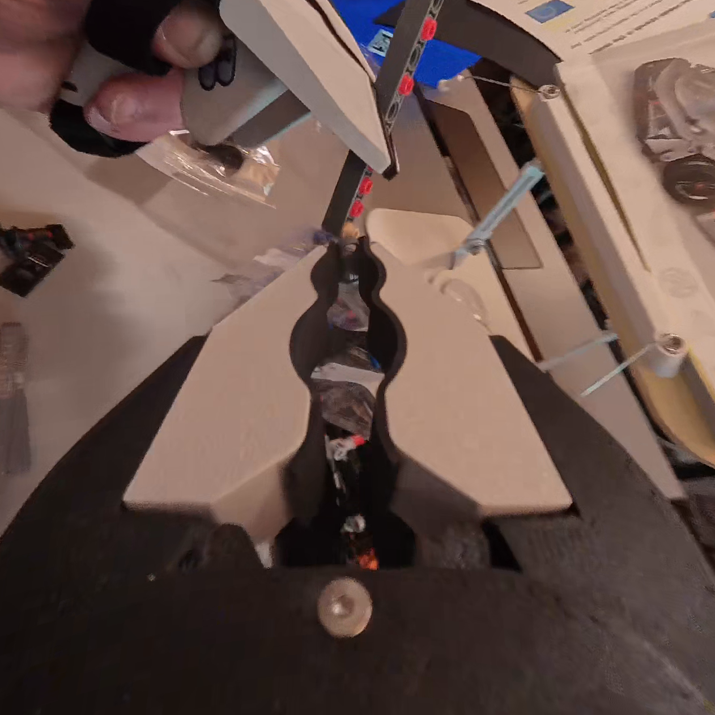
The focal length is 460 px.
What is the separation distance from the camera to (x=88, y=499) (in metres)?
0.07

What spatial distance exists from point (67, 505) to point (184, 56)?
0.13 metres

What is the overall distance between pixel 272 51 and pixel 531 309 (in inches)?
18.58

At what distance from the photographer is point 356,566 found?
0.910ft

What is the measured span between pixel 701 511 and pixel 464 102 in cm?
57.1

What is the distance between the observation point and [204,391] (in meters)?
0.08

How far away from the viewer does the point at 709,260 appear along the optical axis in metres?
0.27

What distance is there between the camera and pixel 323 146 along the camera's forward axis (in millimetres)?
418

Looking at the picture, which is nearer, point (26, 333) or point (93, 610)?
point (93, 610)

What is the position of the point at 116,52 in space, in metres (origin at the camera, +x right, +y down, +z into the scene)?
(-0.076, -0.097, 0.130)

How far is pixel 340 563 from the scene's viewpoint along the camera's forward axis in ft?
0.91

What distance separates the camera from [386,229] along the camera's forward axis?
0.43 m

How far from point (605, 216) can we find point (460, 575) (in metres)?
0.29

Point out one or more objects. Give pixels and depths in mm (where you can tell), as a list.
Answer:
- white stand (616, 184): 280 mm
- small tan pin (350, 233)
- grey beam (5, 424): 220 mm

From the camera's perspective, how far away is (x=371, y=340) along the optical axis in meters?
0.11

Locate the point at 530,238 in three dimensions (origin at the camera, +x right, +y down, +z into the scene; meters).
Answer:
(0.229, -0.164, 0.591)

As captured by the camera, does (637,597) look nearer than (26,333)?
Yes
